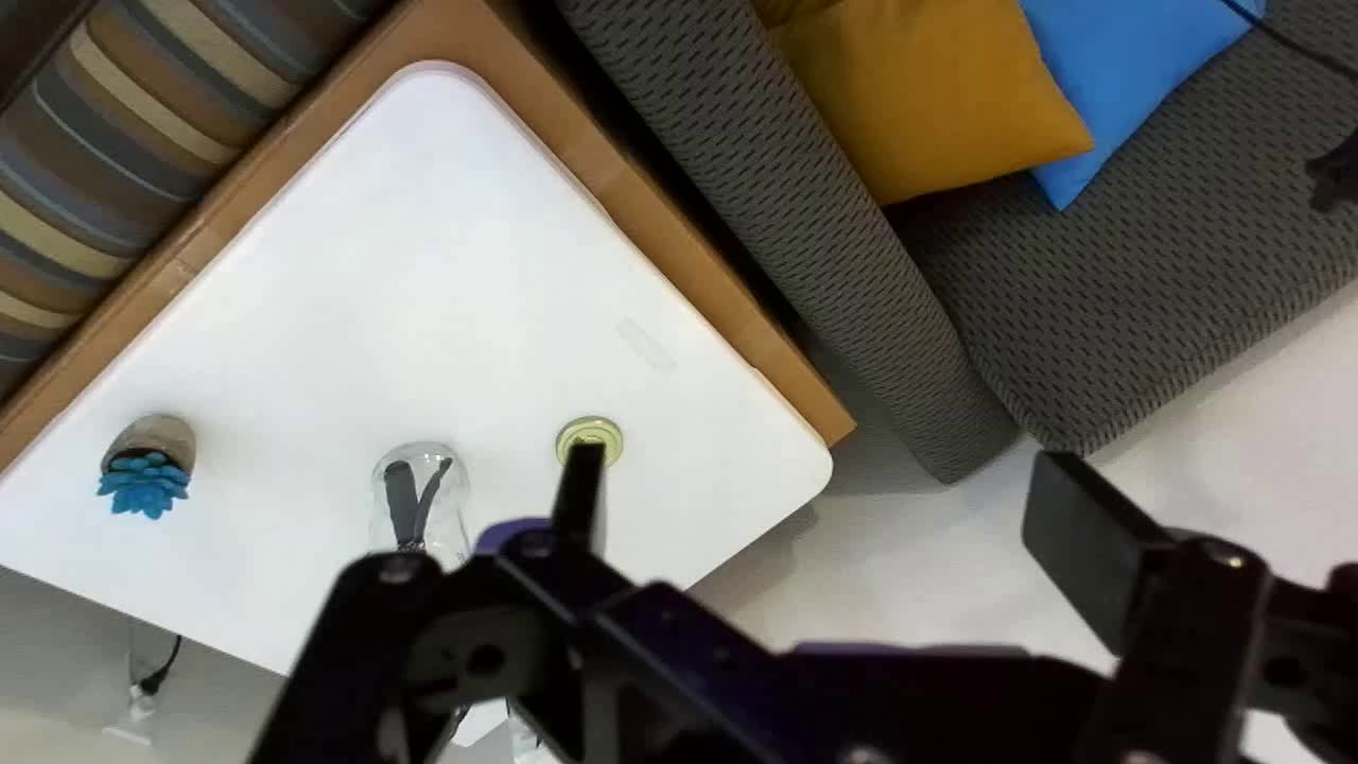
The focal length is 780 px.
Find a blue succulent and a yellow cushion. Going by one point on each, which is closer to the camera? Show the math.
Blue succulent: at (143, 481), depth ~ 59.3 cm
Yellow cushion: at (950, 115), depth ~ 75.5 cm
Depths: 59.3 < 75.5
Closer to the camera: blue succulent
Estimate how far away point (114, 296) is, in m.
0.619
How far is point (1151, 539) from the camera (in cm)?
12.6
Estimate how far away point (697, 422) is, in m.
0.788
